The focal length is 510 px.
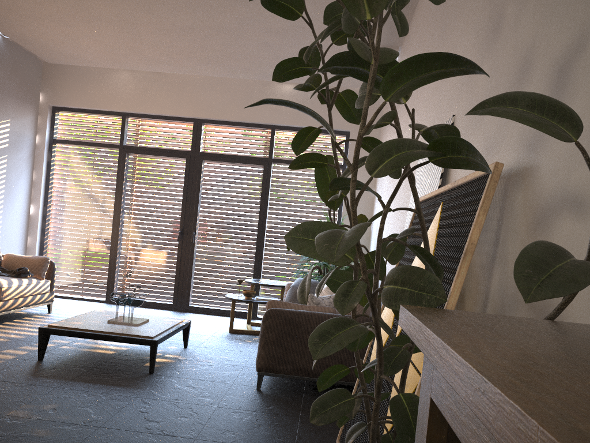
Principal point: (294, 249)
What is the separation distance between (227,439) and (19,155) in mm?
6048

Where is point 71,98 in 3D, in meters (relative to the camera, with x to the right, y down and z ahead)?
(-3.36, -2.27, 7.67)

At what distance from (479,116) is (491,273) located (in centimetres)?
77

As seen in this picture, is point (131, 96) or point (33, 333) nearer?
point (33, 333)

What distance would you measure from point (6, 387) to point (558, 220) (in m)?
3.76

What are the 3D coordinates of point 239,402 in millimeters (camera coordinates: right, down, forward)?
(-414, 1153, 3840)

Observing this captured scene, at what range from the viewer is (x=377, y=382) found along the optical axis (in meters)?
1.26

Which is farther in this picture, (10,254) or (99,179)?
(99,179)

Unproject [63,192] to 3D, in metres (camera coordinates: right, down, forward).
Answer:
(-3.57, -0.87, 7.88)

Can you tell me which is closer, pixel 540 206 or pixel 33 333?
pixel 540 206

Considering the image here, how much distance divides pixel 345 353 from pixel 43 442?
7.27ft

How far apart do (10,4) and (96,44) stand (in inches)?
43.0

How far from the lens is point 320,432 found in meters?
3.41

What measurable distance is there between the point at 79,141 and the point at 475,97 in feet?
22.8

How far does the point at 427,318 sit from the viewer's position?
0.80 m

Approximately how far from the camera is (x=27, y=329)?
18.3ft

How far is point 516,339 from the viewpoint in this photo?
677 mm

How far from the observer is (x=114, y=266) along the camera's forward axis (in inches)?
306

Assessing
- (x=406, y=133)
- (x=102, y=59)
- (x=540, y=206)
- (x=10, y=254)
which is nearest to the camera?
(x=540, y=206)

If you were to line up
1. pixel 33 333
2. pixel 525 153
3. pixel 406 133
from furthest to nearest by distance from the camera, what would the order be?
pixel 33 333, pixel 406 133, pixel 525 153

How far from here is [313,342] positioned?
1092mm

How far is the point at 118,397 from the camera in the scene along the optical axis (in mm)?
3703

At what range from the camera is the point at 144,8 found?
5.14m
